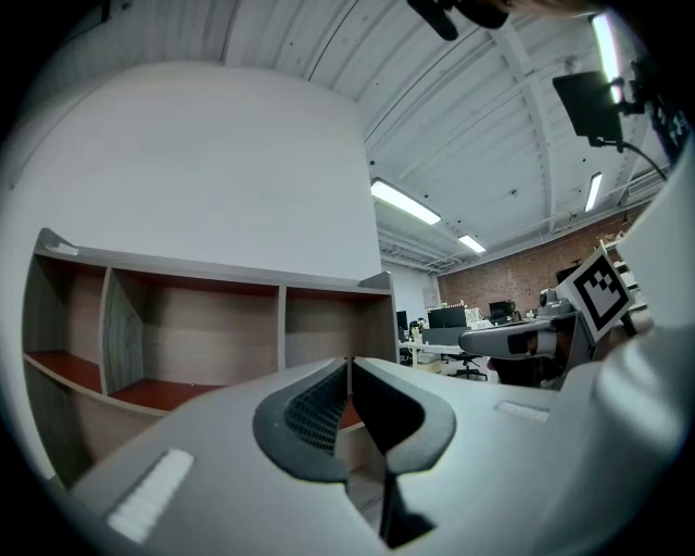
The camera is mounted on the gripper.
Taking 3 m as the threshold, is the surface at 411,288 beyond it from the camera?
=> Yes.
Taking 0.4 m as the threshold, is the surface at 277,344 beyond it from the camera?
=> No.
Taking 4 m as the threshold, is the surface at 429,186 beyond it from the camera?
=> No.
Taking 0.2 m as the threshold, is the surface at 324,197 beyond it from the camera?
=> Yes.
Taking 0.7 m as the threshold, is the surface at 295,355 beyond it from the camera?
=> No.
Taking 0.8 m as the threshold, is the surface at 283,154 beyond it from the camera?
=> No.
